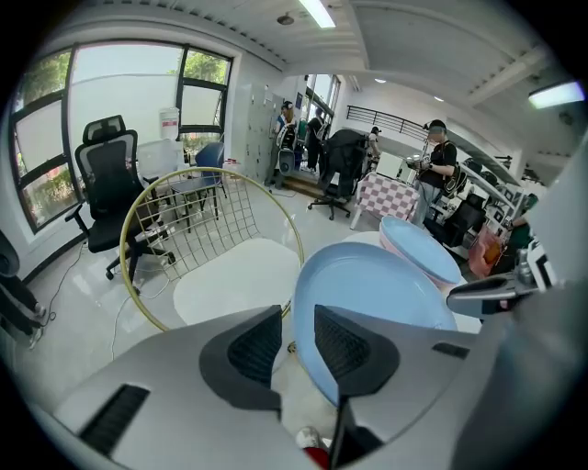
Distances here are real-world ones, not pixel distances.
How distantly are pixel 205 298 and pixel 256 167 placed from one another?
2692 mm

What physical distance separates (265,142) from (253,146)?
30.5 cm

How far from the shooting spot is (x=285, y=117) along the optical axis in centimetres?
188.7

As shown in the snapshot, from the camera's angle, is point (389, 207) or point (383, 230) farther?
point (389, 207)

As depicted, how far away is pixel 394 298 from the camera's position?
155mm

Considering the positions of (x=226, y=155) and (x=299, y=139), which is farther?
(x=299, y=139)

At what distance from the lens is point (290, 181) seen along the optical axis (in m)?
2.714

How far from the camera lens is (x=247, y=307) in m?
0.331

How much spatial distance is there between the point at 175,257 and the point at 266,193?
0.956m

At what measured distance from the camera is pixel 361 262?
0.571ft

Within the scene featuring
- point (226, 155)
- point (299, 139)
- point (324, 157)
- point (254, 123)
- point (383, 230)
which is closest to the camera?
point (383, 230)

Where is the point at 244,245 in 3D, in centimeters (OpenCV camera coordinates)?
(-20.0, 2.6, 52.1)

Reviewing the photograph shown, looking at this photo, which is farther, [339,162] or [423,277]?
[339,162]

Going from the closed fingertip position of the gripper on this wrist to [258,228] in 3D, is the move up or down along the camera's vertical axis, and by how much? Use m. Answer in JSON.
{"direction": "up", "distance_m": 0.170}

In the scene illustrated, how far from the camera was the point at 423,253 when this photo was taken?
309 mm

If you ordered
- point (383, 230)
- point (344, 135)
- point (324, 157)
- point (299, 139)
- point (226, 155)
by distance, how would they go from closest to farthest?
point (383, 230) < point (344, 135) < point (324, 157) < point (226, 155) < point (299, 139)

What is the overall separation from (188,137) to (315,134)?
8.527ft

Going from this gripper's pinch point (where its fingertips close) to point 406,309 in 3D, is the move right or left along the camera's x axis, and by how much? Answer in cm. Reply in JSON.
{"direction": "right", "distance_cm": 14.0}

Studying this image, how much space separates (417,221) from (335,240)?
1.027 m

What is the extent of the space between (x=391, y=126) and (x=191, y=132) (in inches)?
287.79

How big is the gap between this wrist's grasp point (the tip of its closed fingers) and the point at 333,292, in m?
0.055

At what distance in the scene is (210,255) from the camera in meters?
1.050

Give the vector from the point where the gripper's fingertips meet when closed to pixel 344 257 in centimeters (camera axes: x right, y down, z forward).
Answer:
(5.3, -3.0, 6.2)

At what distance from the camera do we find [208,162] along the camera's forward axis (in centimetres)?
111.0

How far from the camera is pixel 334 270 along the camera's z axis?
163 mm

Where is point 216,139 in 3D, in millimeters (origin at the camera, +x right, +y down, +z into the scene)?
(-1542, -1934, 2126)

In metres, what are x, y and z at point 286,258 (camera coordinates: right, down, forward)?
(-0.036, 0.070, 0.492)
